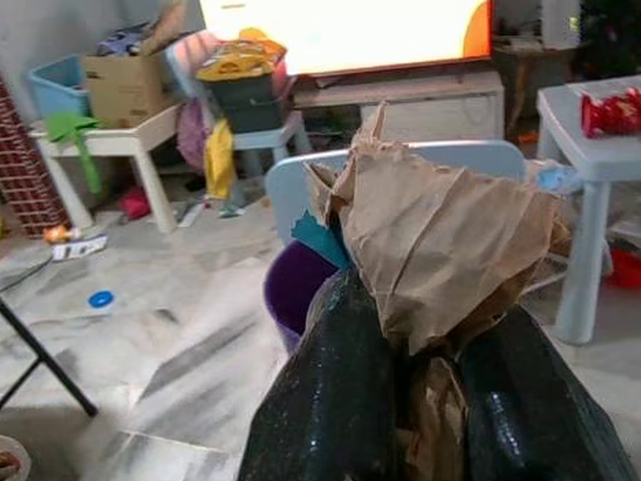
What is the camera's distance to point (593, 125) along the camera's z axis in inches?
43.47

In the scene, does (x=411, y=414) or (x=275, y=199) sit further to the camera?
(x=275, y=199)

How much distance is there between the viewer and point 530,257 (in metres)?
0.064

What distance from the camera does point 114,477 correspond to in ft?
3.870

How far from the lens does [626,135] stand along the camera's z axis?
110.3 cm

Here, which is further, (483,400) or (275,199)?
(275,199)

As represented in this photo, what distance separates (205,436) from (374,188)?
125.1cm

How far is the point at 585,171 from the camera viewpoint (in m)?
1.058

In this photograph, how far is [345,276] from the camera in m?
0.077

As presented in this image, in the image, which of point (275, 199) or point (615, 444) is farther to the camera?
point (275, 199)

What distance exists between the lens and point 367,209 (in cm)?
7.7

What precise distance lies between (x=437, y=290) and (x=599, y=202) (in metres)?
1.143

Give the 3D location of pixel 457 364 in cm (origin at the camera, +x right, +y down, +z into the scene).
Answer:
(1.6, 1.5, 6.5)

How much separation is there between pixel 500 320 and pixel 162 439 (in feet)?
4.286

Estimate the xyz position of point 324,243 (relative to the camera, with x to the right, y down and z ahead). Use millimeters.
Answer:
(1, 1, 96)

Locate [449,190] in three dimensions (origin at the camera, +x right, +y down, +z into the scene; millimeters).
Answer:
(16, -6, 69)

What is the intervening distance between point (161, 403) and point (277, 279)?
0.797m

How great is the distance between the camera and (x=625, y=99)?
1.083 m

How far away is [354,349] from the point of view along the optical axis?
61 millimetres

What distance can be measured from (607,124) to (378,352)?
1.210 m
